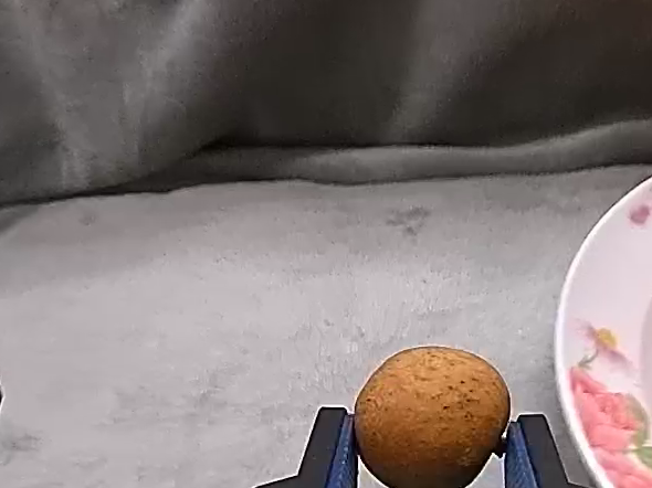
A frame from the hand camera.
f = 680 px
Determine the physical width of the brown fruit seen at column 433, row 412. Measure in mm. Number only. -> 25
Say which is nearer to the lens: the brown fruit seen at column 433, row 412 or the floral plate. -> brown fruit
Distance, the floral plate seen at column 624, row 352 to the brown fruit seen at column 433, row 412 (mm)? Number only. -> 92
